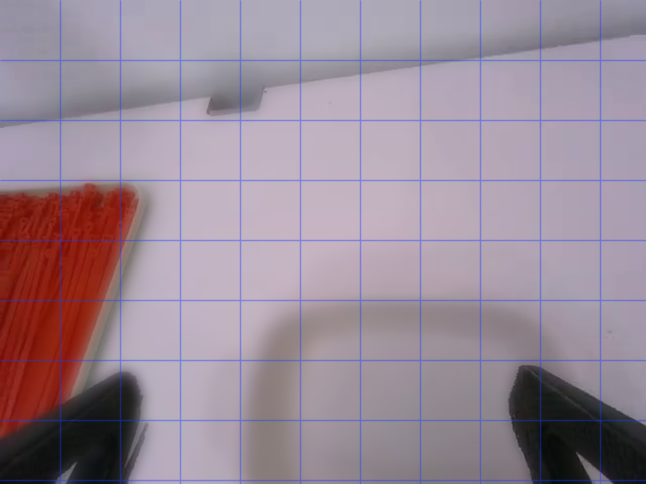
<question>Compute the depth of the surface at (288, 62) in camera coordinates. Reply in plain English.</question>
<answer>The depth is 16.7 inches.</answer>
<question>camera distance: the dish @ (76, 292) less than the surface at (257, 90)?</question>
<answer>yes</answer>
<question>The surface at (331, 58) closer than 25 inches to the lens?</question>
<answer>yes</answer>
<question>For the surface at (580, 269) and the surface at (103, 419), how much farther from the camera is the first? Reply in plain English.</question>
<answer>About 7.3 inches.</answer>
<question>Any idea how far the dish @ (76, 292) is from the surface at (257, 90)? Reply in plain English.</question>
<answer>Best guess: 11.1 inches.</answer>
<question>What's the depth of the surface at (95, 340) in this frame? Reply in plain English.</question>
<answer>It's 13.1 inches away.</answer>
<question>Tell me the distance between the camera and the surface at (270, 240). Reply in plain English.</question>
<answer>Looks like 13.5 inches.</answer>
